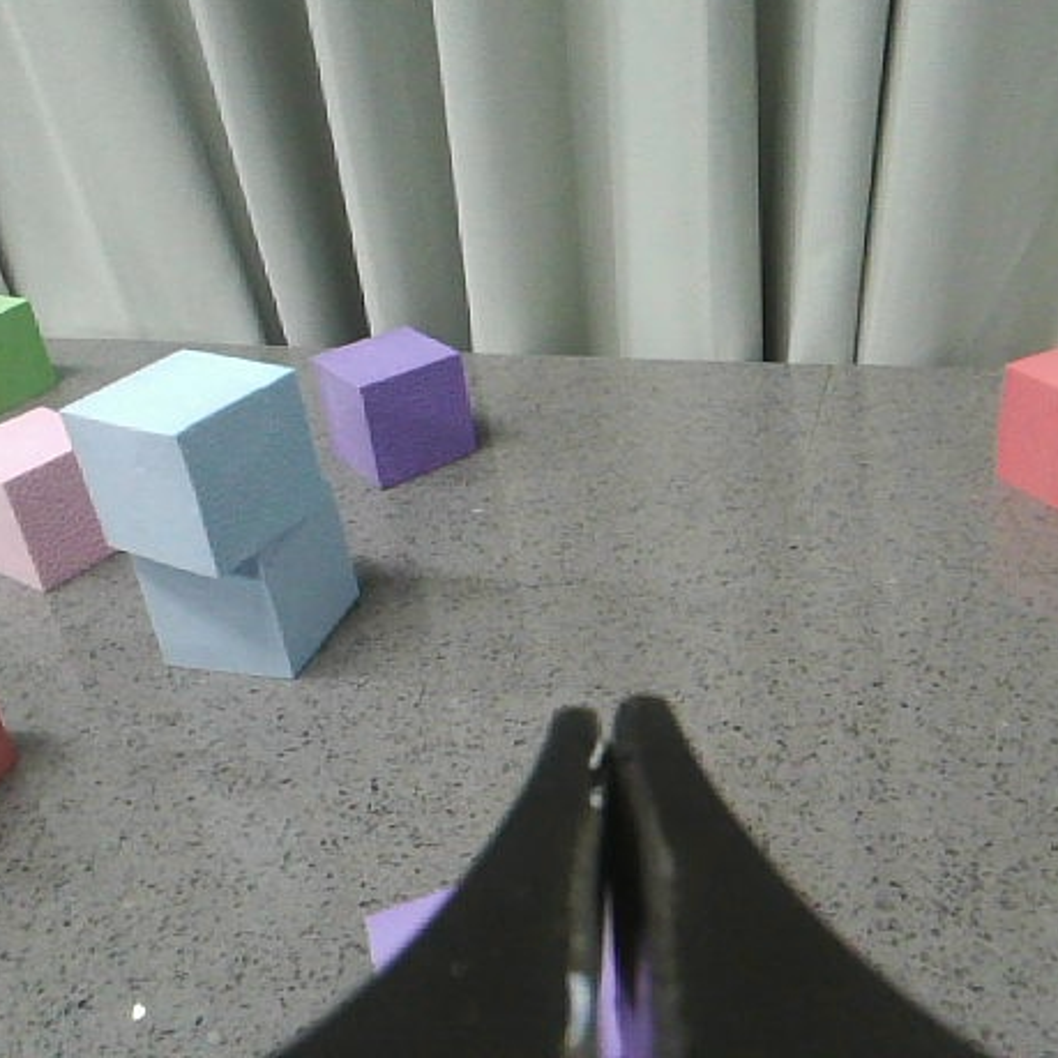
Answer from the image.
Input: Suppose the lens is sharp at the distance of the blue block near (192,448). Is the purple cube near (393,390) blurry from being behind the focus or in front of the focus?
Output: behind the focus
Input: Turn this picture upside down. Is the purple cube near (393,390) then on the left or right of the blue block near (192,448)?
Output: left
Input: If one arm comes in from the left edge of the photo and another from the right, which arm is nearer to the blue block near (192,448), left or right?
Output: left
